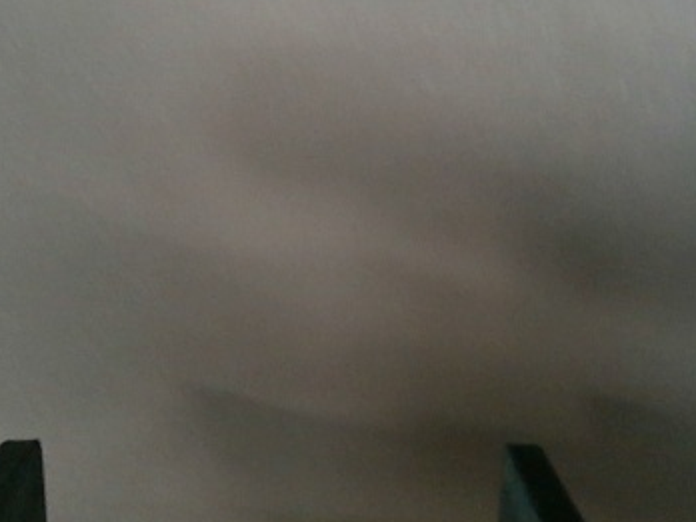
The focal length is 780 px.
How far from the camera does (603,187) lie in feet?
0.53

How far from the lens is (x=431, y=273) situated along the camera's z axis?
6.66 inches

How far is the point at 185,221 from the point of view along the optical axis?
0.540ft

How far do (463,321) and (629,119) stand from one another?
0.181ft

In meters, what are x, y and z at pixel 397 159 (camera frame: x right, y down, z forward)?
(0.010, -0.021, 0.159)

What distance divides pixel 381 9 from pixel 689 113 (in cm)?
6.5

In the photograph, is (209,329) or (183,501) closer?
(209,329)

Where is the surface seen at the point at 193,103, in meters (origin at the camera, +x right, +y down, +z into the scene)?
(-0.031, -0.032, 0.154)

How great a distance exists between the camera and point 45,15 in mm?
146

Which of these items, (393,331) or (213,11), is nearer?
(213,11)

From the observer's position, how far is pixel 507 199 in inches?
6.38

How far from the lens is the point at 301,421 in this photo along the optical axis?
0.609 feet

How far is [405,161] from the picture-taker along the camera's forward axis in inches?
6.25

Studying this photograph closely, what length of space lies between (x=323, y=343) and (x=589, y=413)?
2.51 inches

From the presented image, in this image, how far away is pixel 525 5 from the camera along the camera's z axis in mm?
146

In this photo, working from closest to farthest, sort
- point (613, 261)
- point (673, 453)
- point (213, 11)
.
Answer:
point (213, 11)
point (613, 261)
point (673, 453)

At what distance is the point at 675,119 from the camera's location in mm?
155

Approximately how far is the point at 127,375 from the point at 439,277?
75mm

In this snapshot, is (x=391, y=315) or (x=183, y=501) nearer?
(x=391, y=315)

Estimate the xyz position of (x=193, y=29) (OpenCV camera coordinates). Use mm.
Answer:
(-30, -45, 147)

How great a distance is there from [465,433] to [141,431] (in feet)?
0.25

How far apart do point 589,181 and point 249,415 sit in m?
0.09

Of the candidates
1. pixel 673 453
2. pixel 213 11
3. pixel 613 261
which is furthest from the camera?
pixel 673 453
